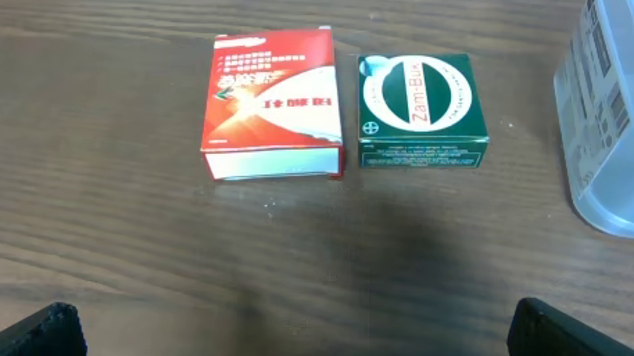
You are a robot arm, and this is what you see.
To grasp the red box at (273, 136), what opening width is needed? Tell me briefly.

The width of the red box at (273, 136) is 6.9 centimeters.

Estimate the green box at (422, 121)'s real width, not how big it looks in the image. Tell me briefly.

A gripper closing on the green box at (422, 121) needs an opening of about 6.0 centimeters.

